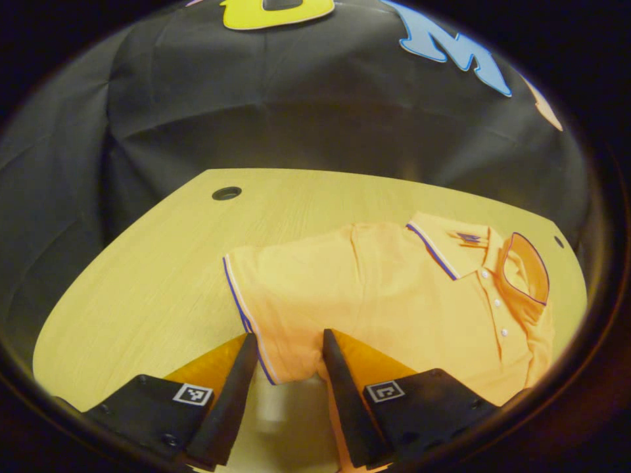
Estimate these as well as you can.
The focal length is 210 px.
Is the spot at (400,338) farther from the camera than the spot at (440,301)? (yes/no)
No
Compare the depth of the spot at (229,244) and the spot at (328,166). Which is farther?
spot at (328,166)
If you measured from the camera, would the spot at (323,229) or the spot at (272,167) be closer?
spot at (323,229)
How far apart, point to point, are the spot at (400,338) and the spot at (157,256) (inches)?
10.7
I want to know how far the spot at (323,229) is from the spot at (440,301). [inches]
6.4
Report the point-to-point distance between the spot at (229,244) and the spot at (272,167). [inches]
12.0
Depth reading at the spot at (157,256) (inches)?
7.8
